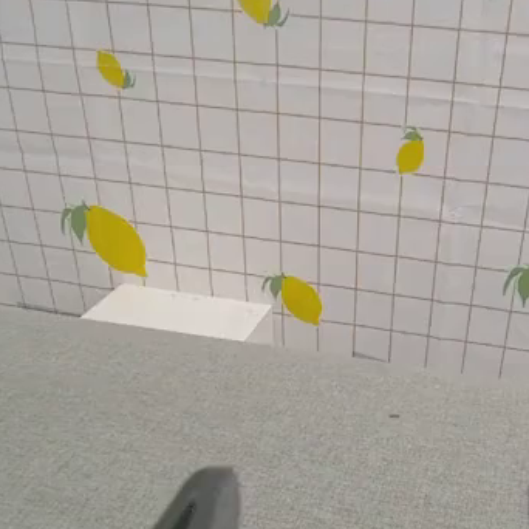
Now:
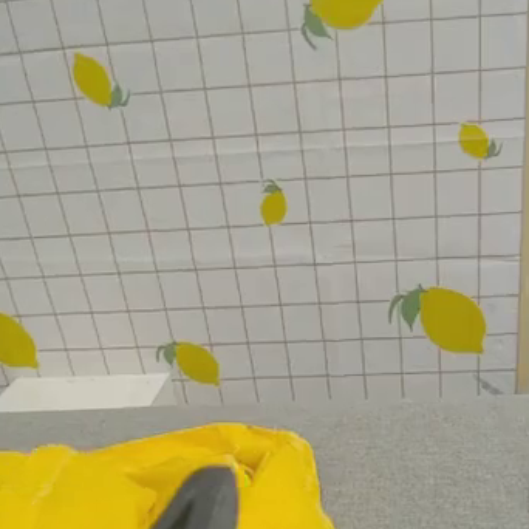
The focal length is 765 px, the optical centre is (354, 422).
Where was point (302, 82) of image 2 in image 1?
[467, 30]
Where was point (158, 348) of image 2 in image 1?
[265, 279]
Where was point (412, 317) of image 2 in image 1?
[527, 293]
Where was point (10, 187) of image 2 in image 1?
[150, 92]
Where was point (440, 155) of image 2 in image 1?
out of view
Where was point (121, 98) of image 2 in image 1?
[279, 17]
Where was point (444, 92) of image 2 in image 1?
out of view
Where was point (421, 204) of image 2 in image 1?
out of view
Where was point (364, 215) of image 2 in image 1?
[501, 180]
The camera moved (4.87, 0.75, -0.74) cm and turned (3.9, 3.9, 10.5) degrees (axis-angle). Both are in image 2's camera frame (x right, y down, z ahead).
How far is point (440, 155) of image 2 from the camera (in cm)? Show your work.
Match in image 1: out of view, so can't triangulate
Depth ~ 85.2 cm
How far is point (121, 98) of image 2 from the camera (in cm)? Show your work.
Match in image 1: (279, 17)
Lens distortion: small
Without the rotation = (279, 17) rotated by (-3.9, -3.9, -10.5) degrees = (163, 101)
Disparity in x = 163 - 121 = 42 px
Pixels from centre = 163 - 354 = -191 px
Depth = (focal length * move right - pixels from centre * move ahead) / disparity = (765 * 4.87 - (-191) * (-0.74)) / 42 = (3725.55 - 141.34) / 42 = 3584.21 / 42 = 85.3 cm
